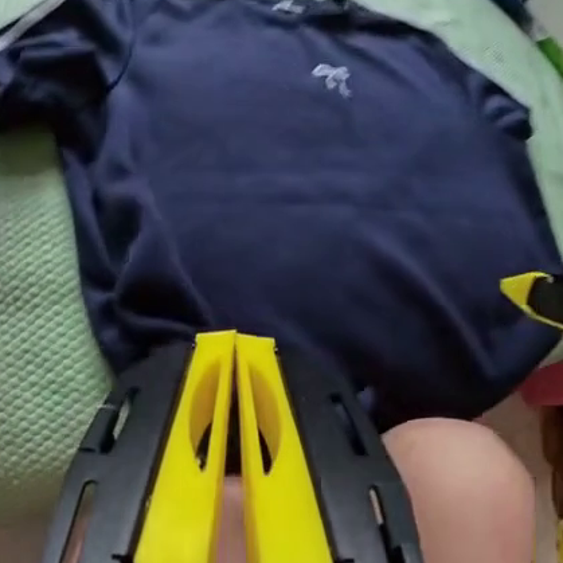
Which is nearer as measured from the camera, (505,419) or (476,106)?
(476,106)

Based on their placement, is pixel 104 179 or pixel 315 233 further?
pixel 315 233

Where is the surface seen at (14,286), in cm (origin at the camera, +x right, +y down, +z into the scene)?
(-20.4, -0.4, 24.5)

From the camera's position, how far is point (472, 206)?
0.44 metres

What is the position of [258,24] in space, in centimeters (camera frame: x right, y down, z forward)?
(-2.1, -33.8, 44.1)

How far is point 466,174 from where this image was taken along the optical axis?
0.46 meters

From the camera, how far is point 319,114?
409 millimetres

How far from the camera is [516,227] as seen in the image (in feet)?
1.51

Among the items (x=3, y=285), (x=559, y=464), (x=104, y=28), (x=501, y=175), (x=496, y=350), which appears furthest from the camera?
(x=559, y=464)

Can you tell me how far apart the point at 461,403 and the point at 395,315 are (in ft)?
0.49

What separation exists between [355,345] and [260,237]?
0.12 meters

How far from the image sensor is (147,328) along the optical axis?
0.806 ft

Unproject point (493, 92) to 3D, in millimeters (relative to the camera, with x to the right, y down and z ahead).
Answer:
(358, -330, 554)

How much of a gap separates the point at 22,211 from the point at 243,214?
18.8 centimetres

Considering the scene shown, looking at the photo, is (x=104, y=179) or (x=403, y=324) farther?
(x=403, y=324)

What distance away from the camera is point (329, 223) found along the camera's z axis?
1.165 ft

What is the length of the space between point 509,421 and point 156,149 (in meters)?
1.39

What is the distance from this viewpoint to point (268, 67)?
41.2 centimetres

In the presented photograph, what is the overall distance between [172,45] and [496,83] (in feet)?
1.73

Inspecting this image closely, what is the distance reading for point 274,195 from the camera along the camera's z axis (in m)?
0.35

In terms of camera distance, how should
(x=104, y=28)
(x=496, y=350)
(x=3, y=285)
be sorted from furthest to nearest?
1. (x=496, y=350)
2. (x=104, y=28)
3. (x=3, y=285)

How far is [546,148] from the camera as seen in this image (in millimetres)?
646

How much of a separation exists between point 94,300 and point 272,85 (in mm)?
307
